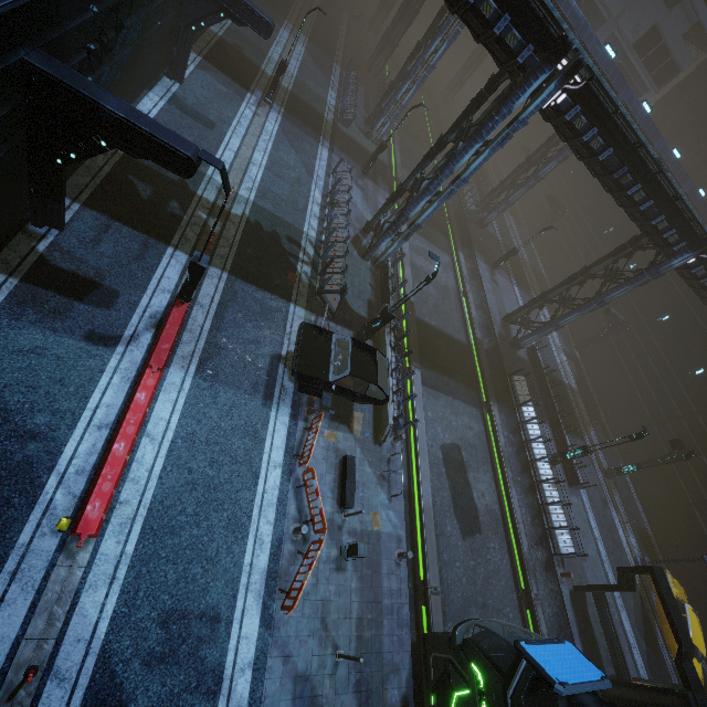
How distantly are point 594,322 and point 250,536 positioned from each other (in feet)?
124

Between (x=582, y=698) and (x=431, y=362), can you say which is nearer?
(x=582, y=698)

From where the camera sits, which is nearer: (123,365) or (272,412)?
(123,365)

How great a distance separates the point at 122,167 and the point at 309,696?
18389mm

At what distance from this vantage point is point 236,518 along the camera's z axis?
1022 cm

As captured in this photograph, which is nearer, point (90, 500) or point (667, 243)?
point (90, 500)

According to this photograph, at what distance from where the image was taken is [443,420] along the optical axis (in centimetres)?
1967

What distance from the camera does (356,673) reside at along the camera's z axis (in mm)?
10180

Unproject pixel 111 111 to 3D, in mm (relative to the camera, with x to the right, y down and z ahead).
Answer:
(-5530, -5530, 8062)

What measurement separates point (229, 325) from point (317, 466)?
608 cm

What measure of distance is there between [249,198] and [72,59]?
811 centimetres

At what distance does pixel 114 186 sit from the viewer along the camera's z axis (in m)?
13.0

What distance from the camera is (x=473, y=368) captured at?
79.3ft

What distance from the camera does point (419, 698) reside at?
11898 mm

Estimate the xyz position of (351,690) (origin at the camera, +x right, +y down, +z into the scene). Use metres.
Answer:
(-0.05, 9.45, 9.90)

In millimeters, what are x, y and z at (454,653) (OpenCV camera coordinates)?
(2984, 8856, 10438)

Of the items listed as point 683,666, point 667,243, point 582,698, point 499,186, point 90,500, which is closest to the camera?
point 90,500

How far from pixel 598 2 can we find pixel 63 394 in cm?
6216

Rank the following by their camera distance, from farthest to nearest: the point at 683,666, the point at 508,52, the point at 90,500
1. the point at 683,666
2. the point at 508,52
3. the point at 90,500

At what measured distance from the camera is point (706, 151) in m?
45.4

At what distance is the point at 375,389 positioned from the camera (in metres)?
13.2

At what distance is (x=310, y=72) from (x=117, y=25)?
22171 millimetres

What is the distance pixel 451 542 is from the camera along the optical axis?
15922mm
